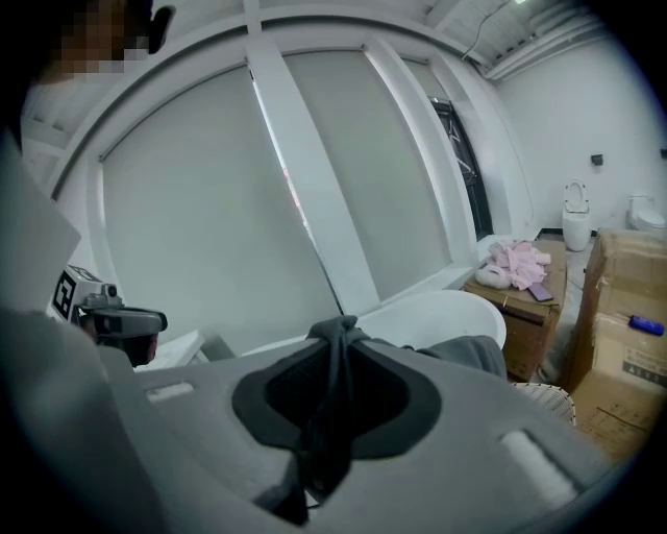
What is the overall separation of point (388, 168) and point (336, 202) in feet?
1.796

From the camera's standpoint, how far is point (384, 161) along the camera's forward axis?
0.967 m

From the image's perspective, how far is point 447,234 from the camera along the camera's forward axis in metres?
1.146

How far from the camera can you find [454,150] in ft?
4.277

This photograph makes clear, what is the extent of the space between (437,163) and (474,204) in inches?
37.86

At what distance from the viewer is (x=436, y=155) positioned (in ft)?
3.071

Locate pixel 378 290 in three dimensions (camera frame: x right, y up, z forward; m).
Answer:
(0.299, -0.197, 1.074)

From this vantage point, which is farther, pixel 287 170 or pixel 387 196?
pixel 387 196

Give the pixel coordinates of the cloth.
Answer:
(336, 360)

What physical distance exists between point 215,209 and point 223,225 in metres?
0.118

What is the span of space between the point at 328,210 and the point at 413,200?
689mm

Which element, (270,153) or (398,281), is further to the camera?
(398,281)

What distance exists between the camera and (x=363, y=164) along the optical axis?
94.1 centimetres

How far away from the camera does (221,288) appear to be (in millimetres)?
839

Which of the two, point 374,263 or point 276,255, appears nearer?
point 276,255

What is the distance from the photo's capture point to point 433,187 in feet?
3.522

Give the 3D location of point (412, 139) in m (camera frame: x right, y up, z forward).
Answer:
(0.600, 0.971, 0.988)

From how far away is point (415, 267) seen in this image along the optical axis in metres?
1.120
